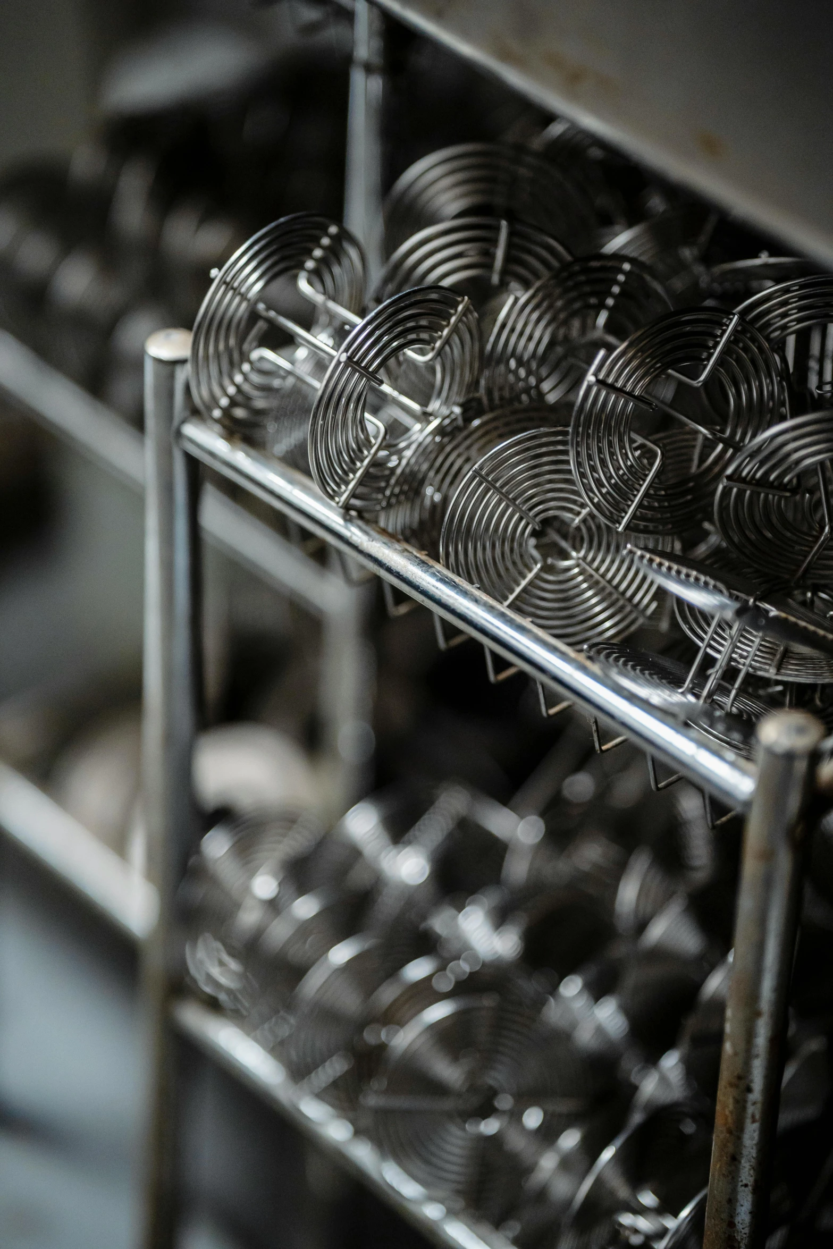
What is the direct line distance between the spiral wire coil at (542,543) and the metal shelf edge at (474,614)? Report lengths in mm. 107 millimetres
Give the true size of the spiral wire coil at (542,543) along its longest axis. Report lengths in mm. 95 millimetres
